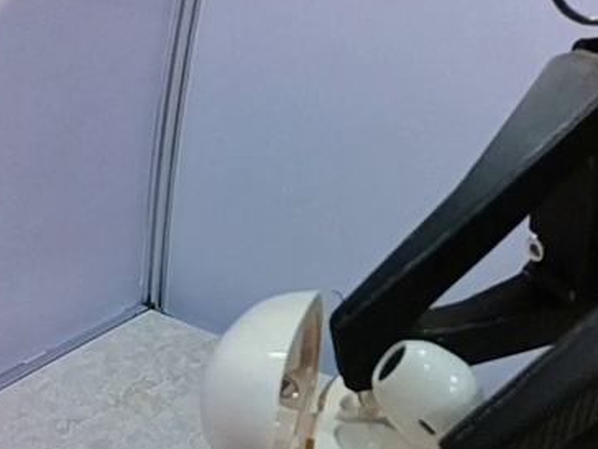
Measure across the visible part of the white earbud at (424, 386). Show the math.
Physical size ~ 1.5 cm
Edges: (391, 424), (454, 354)
Size in pixels = sqrt((454 - 391)**2 + (424 - 354)**2) = 94 px
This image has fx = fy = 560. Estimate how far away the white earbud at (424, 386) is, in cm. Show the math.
Distance from the camera = focal length * physical size / size in pixels = 560 * 1.5 / 94 = 8.9 cm
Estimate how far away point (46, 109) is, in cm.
60.4
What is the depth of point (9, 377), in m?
0.622
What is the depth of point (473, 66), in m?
0.705
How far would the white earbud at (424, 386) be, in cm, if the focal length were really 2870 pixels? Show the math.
Distance from the camera = focal length * physical size / size in pixels = 2870 * 1.5 / 94 = 45.8 cm
